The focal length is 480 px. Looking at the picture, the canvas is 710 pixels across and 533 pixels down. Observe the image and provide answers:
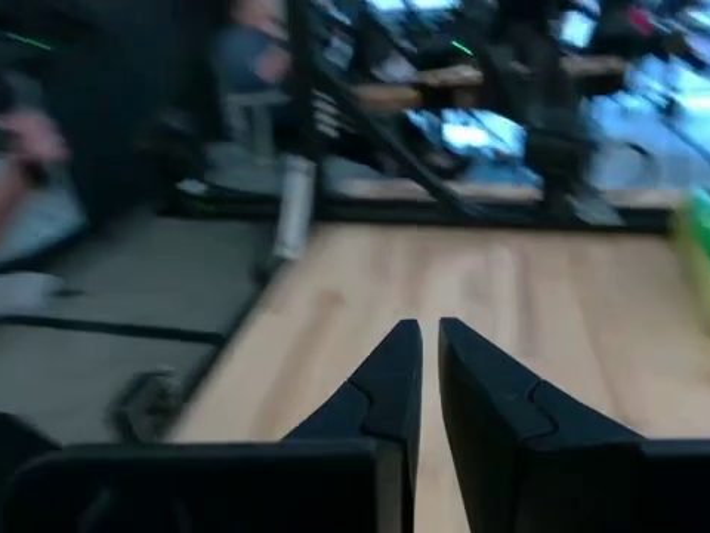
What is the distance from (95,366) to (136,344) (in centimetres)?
15.8

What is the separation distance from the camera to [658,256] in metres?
0.605

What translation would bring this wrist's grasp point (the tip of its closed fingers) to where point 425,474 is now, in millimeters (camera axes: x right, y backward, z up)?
(35, -257, -140)

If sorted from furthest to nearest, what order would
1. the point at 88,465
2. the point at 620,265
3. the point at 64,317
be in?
the point at 64,317, the point at 620,265, the point at 88,465

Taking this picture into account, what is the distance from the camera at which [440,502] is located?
0.345 meters

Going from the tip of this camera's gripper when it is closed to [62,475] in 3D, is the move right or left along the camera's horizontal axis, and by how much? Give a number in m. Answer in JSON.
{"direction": "left", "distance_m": 0.040}

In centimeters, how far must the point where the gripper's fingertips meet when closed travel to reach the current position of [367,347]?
40.0

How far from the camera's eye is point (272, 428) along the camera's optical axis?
41.9 centimetres

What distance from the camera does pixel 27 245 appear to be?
7.560ft

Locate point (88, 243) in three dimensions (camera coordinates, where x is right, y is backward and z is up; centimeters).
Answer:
(-140.7, -265.2, 12.2)

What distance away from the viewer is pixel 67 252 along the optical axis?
252.4 cm

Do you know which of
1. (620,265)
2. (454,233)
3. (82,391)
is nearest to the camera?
(620,265)

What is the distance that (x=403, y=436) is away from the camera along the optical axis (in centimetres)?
6.1

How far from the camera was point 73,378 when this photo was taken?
5.914ft

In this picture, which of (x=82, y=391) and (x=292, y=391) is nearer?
(x=292, y=391)

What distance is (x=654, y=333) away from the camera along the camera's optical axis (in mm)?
478

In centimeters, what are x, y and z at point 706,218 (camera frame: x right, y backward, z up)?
(39.1, -50.6, 5.3)

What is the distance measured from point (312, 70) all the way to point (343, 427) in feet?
2.160

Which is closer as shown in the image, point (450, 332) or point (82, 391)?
point (450, 332)

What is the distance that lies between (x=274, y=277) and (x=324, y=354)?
0.583 ft

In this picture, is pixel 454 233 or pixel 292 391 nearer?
pixel 292 391

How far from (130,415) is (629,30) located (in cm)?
50.4

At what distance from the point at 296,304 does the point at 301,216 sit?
0.168 metres

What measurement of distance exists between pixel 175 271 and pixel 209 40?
3.673ft

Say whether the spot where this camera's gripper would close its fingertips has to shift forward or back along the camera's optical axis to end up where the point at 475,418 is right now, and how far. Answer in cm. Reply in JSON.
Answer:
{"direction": "back", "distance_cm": 3.0}

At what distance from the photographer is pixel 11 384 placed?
180.3cm

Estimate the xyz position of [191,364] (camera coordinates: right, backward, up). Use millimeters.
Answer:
(-164, -500, -99)
